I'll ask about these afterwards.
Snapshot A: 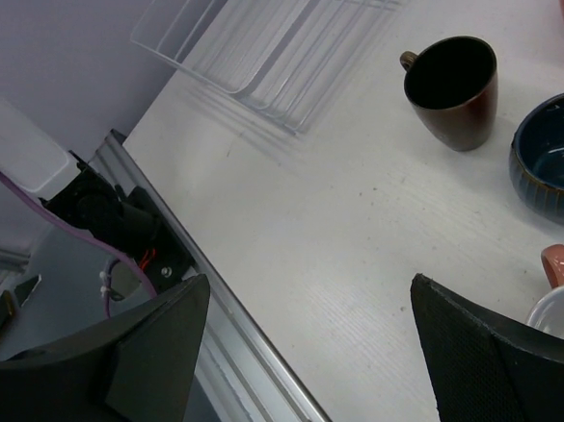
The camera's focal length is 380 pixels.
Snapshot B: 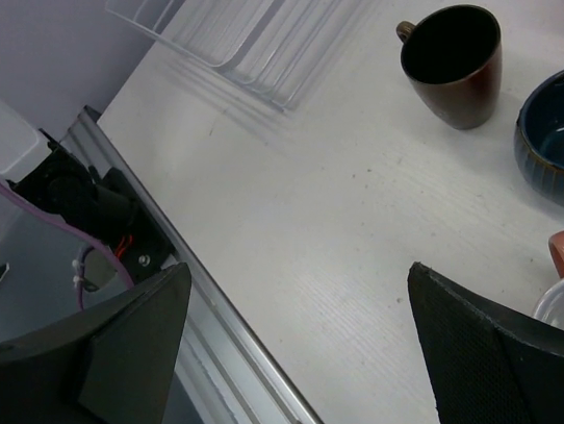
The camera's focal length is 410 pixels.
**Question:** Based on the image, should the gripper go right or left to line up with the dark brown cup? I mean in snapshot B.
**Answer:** right

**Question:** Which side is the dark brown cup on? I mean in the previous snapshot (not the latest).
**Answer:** right

